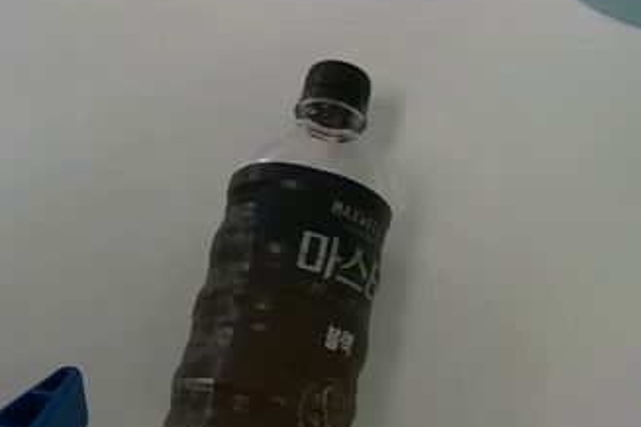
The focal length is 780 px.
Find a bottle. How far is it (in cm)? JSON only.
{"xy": [287, 318], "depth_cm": 26.9}
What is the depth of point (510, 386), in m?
0.315
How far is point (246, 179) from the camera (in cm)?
30.0
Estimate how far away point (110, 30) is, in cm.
42.5
